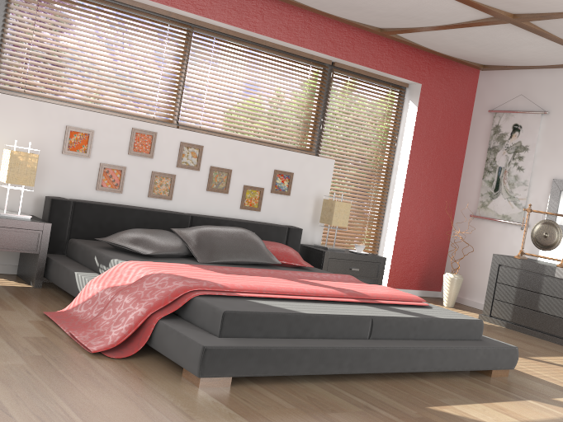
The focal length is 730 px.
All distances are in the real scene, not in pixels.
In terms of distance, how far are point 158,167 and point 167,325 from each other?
7.73ft

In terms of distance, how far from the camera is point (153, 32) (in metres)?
5.75

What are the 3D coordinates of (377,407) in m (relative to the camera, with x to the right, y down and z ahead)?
(0.43, 0.88, 3.29)

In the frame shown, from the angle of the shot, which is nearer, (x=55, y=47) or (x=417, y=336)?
(x=417, y=336)

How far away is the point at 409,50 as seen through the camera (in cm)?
700

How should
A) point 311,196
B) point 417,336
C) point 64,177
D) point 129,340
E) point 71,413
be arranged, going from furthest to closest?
1. point 311,196
2. point 64,177
3. point 417,336
4. point 129,340
5. point 71,413

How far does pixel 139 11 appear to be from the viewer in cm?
561

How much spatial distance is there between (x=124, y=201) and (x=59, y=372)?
253 cm

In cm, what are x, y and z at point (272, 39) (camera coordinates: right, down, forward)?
(-8, -145, 615)

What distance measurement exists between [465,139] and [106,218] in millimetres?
4063

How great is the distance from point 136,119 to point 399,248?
2.99 metres

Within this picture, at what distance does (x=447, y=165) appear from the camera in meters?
7.52

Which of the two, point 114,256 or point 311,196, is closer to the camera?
point 114,256

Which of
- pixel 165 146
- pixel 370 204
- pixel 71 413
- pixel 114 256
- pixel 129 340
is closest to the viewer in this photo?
pixel 71 413

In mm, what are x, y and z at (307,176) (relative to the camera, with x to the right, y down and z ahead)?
(227, -298, 6376)

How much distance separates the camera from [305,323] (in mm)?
3602

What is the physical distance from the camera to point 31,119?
4.98 m

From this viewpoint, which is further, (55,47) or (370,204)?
(370,204)

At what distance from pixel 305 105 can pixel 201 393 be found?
3.96 metres

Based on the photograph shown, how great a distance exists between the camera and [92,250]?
15.3ft

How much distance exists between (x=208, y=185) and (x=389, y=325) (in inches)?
92.7

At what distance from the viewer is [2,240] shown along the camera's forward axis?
4.54 metres

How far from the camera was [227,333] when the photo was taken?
11.0 ft
